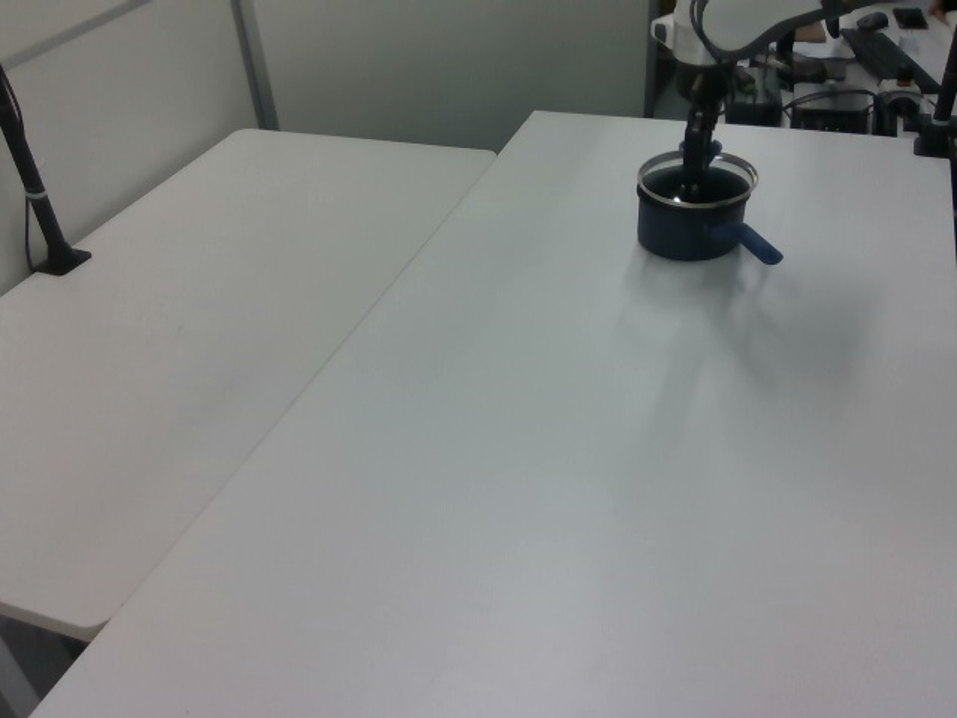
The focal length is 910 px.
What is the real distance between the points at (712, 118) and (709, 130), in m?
0.017
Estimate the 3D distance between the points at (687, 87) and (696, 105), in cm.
2.7
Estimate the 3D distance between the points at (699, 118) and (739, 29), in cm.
21.9
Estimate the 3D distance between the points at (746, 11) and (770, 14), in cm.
2.6
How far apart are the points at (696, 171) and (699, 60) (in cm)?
16.9
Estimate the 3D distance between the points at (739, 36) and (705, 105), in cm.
19.8
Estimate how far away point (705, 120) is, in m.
1.233
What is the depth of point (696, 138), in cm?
122.7
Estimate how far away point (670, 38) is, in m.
1.199
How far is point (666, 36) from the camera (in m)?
1.216
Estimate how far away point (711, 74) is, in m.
1.191
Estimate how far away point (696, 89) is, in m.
1.210
